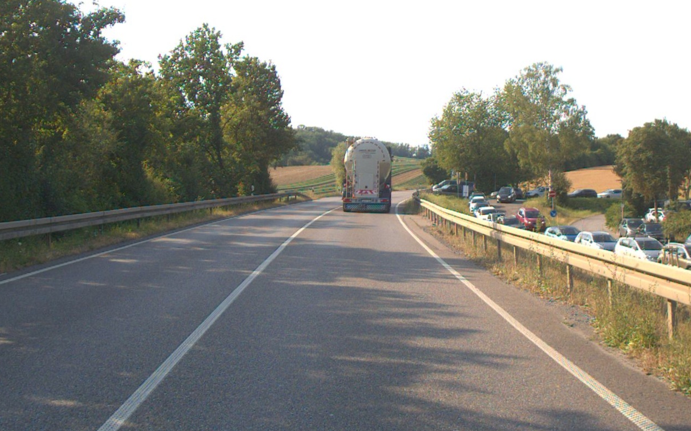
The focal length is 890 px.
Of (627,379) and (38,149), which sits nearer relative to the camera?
(627,379)

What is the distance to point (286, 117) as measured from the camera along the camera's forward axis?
68717 mm

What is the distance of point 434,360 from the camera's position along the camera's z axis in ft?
26.8

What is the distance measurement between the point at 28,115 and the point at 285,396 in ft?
68.9

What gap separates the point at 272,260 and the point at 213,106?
38.4 m

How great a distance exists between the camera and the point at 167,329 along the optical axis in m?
9.75

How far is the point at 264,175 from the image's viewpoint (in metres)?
69.1

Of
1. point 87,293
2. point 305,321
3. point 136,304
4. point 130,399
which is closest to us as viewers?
point 130,399

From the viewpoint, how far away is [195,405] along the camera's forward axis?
21.2 ft

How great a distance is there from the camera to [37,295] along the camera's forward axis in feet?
41.7

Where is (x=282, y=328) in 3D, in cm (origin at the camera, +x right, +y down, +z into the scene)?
(-70, 120, 996)

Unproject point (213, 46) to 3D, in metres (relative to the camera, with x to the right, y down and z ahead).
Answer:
(-8.43, -10.30, 56.56)

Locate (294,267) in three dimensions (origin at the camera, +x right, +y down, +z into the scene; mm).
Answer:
(-998, 969, 17485)

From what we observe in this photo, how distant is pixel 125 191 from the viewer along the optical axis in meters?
35.5

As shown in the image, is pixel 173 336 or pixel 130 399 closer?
pixel 130 399

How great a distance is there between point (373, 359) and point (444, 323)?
2381 mm

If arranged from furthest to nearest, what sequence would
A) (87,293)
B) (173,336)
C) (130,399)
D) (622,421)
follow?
(87,293)
(173,336)
(130,399)
(622,421)

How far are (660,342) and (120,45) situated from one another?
19.8 m

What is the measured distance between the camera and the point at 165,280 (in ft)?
48.7

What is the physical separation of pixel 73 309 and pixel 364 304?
376 centimetres

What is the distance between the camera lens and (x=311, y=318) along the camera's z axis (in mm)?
10759

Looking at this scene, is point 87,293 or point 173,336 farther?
point 87,293

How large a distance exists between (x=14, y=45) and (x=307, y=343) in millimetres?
17220
